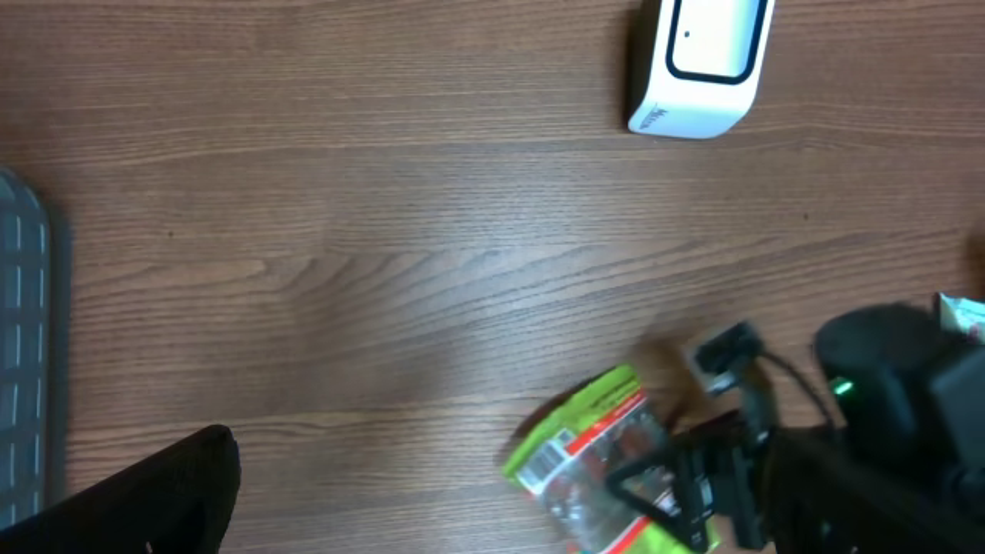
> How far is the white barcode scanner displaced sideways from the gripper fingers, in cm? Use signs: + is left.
-15.4
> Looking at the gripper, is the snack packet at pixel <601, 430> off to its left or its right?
right
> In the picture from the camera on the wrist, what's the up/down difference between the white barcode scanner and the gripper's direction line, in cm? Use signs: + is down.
-7.0
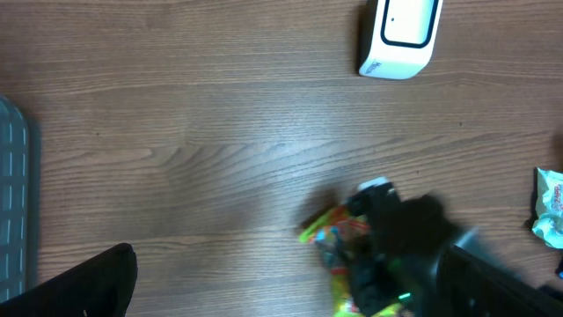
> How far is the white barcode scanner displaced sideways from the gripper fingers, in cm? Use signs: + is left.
-15.4
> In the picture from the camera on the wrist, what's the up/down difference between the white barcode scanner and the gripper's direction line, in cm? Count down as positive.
-7.1
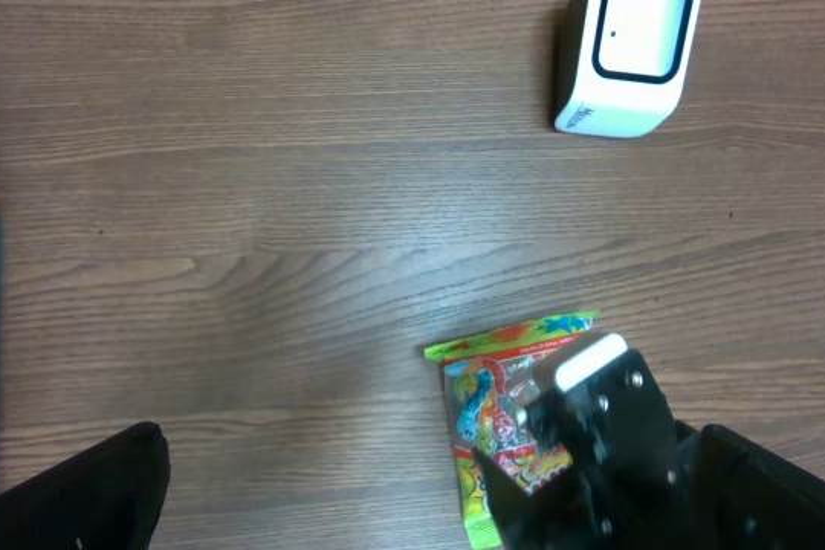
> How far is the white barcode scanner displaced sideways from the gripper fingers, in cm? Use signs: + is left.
-15.4
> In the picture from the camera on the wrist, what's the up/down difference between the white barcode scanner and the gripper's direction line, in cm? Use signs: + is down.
-7.0
